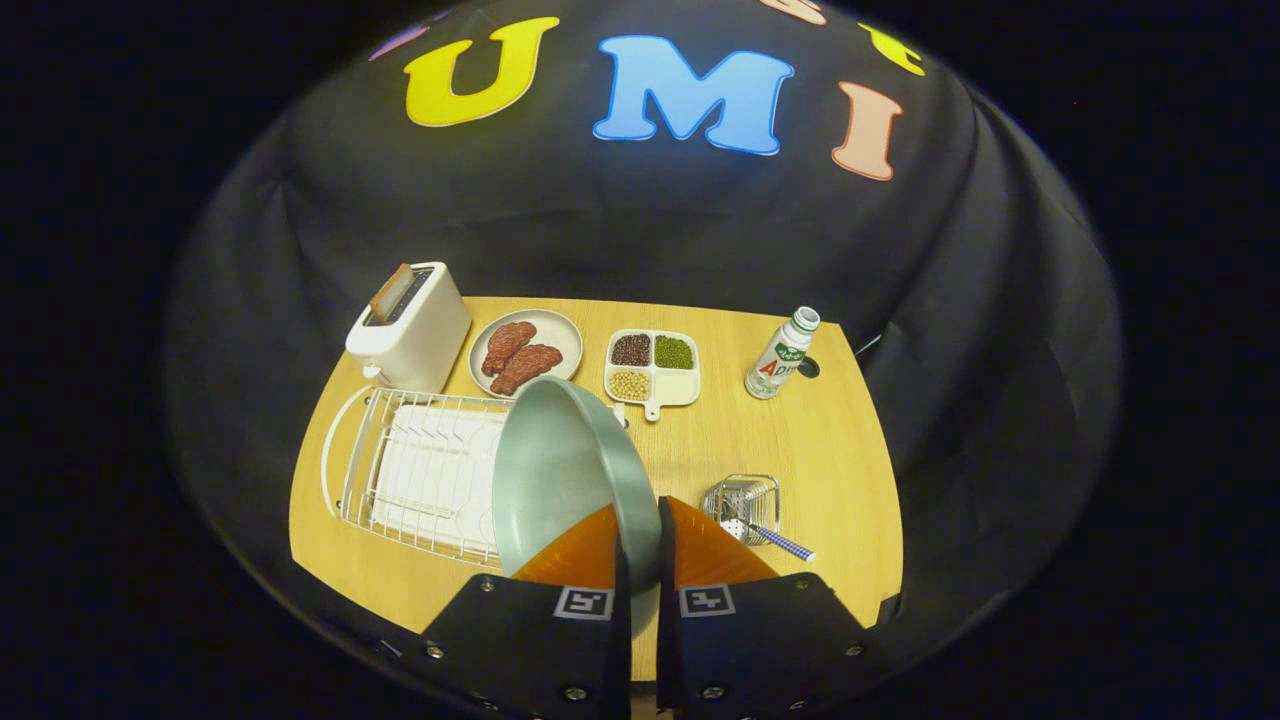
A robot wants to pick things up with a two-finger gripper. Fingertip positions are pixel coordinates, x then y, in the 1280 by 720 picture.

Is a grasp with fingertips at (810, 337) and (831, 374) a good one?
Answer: No

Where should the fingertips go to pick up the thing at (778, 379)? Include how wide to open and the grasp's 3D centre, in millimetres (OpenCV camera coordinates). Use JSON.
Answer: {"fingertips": [[780, 320], [818, 338]], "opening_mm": 61, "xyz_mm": [209, -70, 419]}

